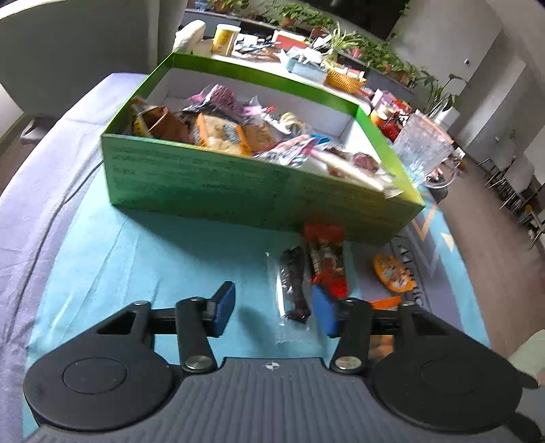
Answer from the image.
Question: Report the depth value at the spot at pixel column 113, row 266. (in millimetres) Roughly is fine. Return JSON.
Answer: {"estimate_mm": 150}

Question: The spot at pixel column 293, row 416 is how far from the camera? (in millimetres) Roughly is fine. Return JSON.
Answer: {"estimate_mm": 42}

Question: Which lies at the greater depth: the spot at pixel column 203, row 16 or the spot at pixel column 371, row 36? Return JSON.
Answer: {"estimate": "spot at pixel column 371, row 36"}

